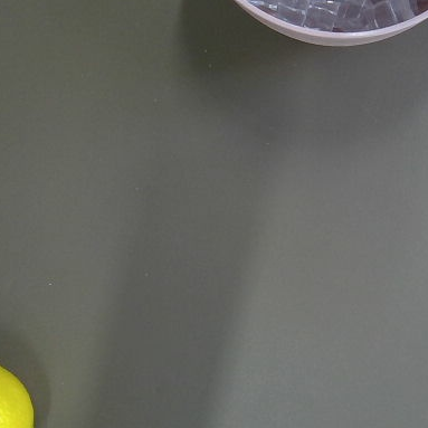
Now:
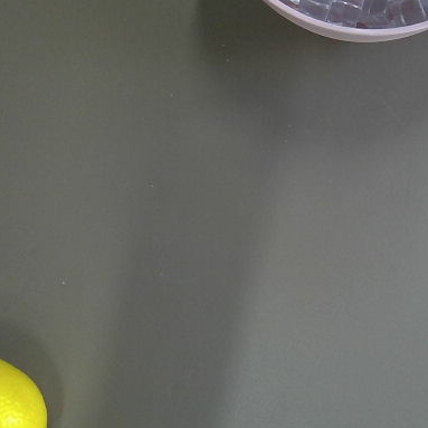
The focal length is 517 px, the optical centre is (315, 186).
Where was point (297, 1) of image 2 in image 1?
[275, 8]
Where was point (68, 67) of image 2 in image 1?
[55, 74]
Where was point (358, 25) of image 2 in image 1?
[334, 29]
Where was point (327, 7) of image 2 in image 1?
[304, 13]
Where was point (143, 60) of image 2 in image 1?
[128, 67]
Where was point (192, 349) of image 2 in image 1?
[177, 347]
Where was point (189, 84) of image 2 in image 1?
[172, 89]
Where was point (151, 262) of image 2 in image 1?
[136, 262]
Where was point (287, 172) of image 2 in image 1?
[269, 173]
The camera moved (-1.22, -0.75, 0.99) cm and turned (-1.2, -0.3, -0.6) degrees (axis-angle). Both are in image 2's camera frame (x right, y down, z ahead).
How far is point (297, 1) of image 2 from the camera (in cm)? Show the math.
Same point in image 1: (275, 8)
Lens distortion: small
Without the rotation = (275, 8) rotated by (1.2, 0.3, 0.6) degrees = (279, -5)
Parallax in x = 279 - 297 = -18 px
Pixels from centre = 279 - 315 = -36 px
Depth = (focal length * move right - pixels from centre * move ahead) / parallax = (517 * (-1.22) - (-36) * 0.99) / (-18) = (-630.74 - (-35.64)) / (-18) = -595.1 / (-18) = 33.1 cm
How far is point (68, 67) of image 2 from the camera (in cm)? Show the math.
Same point in image 1: (55, 74)
Lens distortion: small
Without the rotation = (55, 74) rotated by (1.2, 0.3, 0.6) degrees = (58, 60)
Parallax in x = 58 - 68 = -10 px
Pixels from centre = 58 - 315 = -257 px
Depth = (focal length * move right - pixels from centre * move ahead) / parallax = (517 * (-1.22) - (-257) * 0.99) / (-10) = (-630.74 - (-254.43)) / (-10) = -376.31 / (-10) = 37.6 cm
